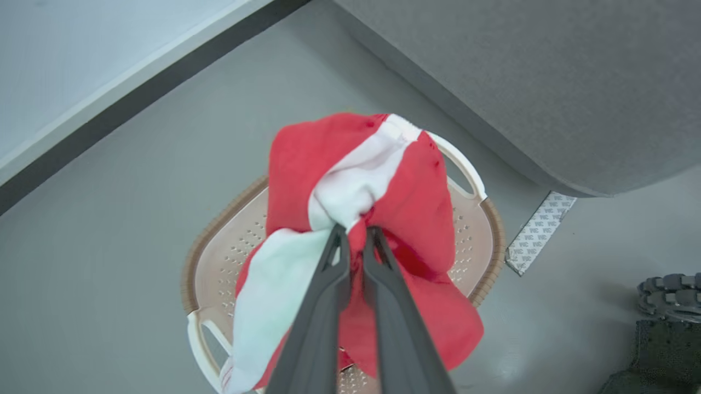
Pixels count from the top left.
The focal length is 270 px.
> Do you have the basket in sight? Return JSON.
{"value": true}
> does pixel <521, 183> sit closer to the lens than pixel <484, 201> does
Return JSON.
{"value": false}
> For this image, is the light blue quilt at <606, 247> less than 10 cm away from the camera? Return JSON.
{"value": null}
> Is pixel <111, 118> nearer the camera than pixel <222, 233> is? Return JSON.
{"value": false}
> At which pixel can you see the clothing, and how far away, in cm? Return JSON.
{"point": [406, 191], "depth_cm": 10}
